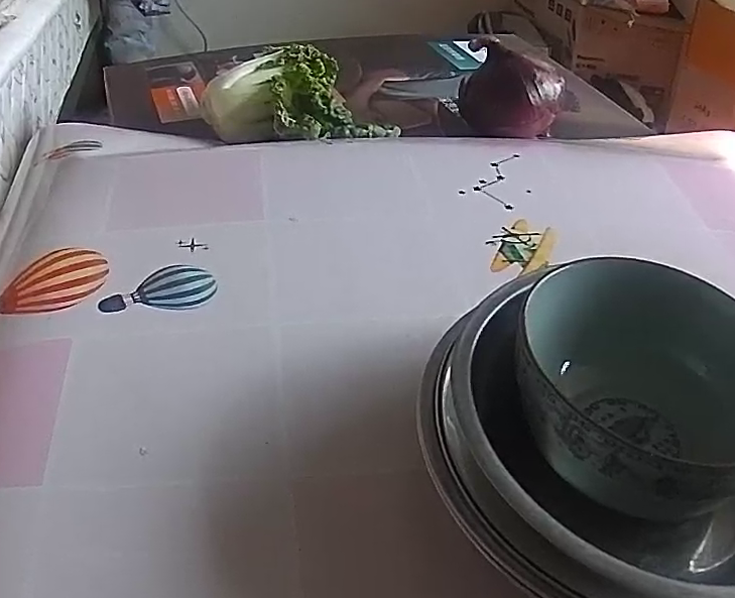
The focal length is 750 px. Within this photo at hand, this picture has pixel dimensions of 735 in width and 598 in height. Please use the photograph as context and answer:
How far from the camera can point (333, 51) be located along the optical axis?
0.89 metres

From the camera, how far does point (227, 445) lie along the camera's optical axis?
314 mm

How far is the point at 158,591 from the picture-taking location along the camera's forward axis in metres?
0.25

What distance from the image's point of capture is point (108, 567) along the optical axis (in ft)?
0.85

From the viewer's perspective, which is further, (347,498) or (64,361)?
(64,361)

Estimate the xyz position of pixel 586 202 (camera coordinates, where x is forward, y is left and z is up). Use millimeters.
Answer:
(512, -152, 72)

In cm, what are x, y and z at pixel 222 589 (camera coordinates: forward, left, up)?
(25.6, 5.3, -10.5)

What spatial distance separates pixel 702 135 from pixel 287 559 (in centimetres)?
63.5

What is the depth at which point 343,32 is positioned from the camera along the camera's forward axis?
189.6cm

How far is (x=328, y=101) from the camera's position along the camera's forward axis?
62.2 centimetres

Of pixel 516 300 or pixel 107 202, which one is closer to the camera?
pixel 516 300

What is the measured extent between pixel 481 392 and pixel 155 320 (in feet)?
0.61

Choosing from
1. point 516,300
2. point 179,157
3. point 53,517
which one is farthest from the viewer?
point 179,157

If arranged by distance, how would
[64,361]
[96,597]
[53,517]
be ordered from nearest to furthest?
[96,597]
[53,517]
[64,361]

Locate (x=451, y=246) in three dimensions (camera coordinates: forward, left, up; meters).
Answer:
(0.450, -0.050, 0.032)

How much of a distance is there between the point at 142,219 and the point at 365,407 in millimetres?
214

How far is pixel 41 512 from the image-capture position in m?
0.28

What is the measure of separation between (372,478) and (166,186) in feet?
0.92

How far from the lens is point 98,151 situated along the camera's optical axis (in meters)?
0.56

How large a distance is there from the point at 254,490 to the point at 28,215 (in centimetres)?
29.7

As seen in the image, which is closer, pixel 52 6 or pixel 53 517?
pixel 53 517

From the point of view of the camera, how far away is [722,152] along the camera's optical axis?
636mm

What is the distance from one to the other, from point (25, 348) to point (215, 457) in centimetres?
13.1
